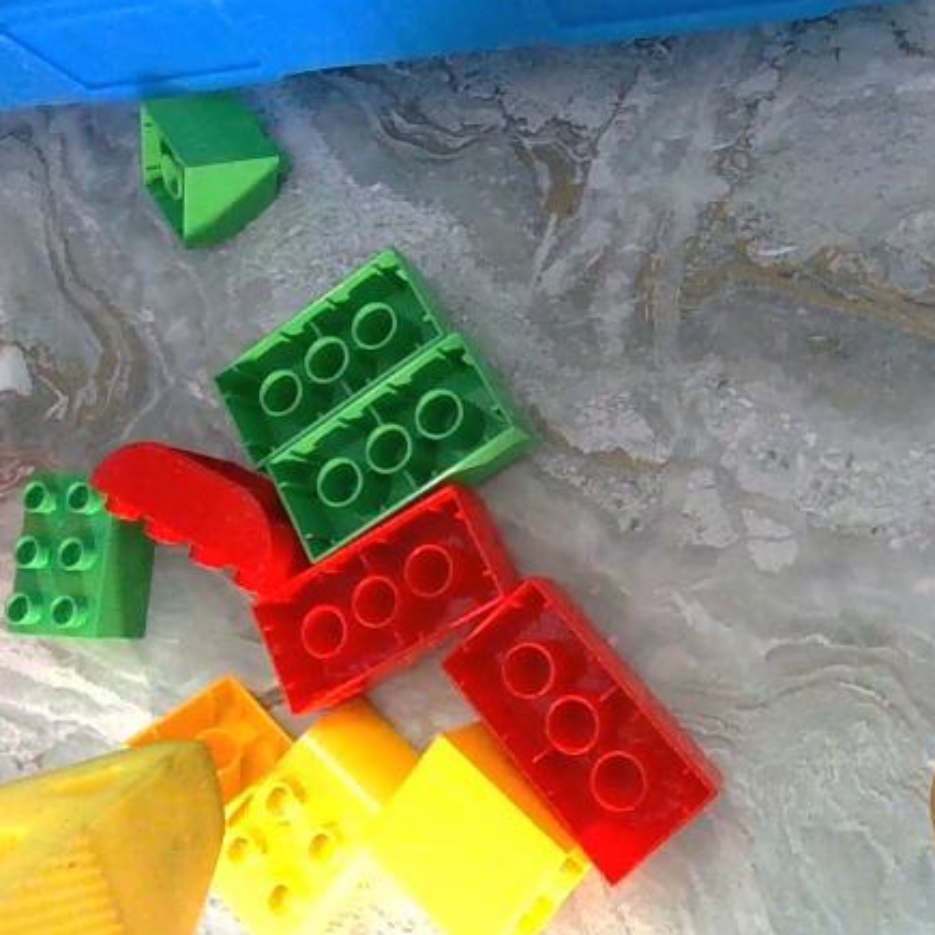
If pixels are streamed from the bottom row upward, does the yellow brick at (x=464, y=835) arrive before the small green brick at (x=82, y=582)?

yes

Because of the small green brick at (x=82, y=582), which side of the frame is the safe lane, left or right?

right

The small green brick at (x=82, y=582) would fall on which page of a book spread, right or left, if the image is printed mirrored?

right

